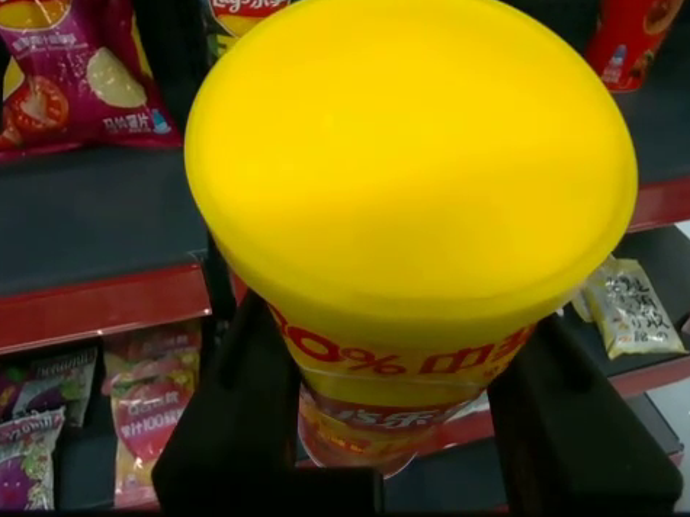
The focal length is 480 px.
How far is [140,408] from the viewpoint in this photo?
64.6 cm

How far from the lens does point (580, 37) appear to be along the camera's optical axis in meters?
0.59

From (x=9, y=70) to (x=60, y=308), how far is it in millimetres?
232

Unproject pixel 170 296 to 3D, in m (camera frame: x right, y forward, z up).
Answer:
(-0.122, 0.331, -0.027)

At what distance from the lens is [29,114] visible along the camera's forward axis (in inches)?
15.66

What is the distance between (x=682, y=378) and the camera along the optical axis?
0.78 metres

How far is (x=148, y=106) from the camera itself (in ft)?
1.39

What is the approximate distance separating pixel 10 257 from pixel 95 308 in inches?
2.97

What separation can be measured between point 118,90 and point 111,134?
0.04m

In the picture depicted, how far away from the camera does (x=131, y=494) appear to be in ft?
1.96

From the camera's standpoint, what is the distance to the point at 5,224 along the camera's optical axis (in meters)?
0.36

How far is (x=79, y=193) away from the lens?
15.34 inches

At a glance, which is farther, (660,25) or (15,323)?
(660,25)

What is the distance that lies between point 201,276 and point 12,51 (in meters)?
0.25

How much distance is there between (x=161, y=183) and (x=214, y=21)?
6.43 inches

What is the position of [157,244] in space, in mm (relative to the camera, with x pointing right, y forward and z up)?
(-135, 342, 10)

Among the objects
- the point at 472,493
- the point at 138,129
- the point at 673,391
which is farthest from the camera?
the point at 673,391

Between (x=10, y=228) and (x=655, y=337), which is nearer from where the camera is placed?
(x=10, y=228)

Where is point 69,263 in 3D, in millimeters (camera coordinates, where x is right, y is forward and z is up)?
(-192, 329, -4)

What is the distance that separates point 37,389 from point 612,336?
89.8 cm

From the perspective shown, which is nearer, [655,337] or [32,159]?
[32,159]

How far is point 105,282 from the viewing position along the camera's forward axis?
1.050 ft

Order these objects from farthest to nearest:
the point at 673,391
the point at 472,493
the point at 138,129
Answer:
the point at 673,391, the point at 472,493, the point at 138,129
